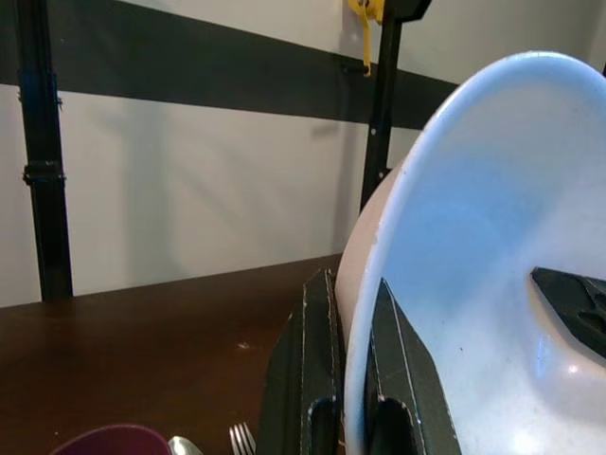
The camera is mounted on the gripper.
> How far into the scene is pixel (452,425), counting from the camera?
6.3 cm.
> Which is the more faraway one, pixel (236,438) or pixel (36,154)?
pixel (36,154)
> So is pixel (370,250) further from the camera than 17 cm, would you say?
Nope
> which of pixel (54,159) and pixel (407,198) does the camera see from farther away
Probably pixel (54,159).
